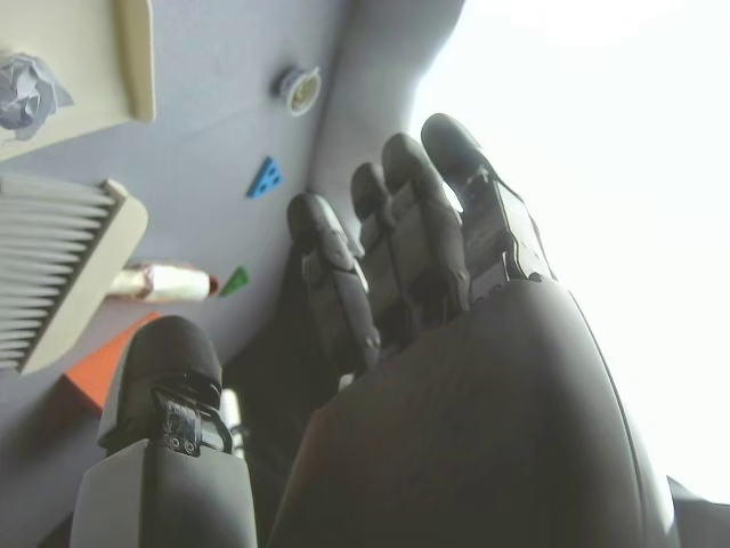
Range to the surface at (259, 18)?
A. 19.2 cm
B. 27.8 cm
B
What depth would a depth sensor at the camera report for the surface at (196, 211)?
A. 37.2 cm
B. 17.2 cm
A
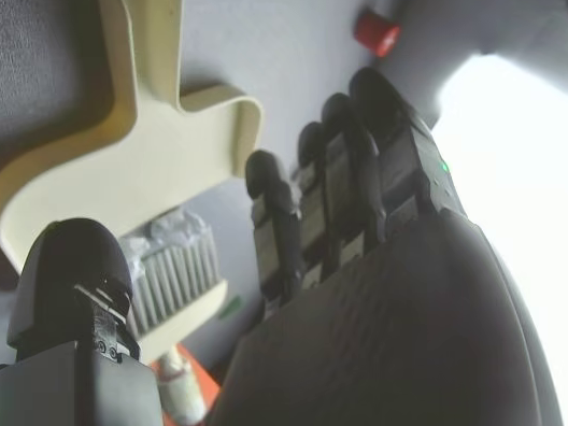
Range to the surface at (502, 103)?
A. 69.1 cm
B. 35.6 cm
B
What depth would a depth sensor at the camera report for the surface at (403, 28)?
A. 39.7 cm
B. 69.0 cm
A
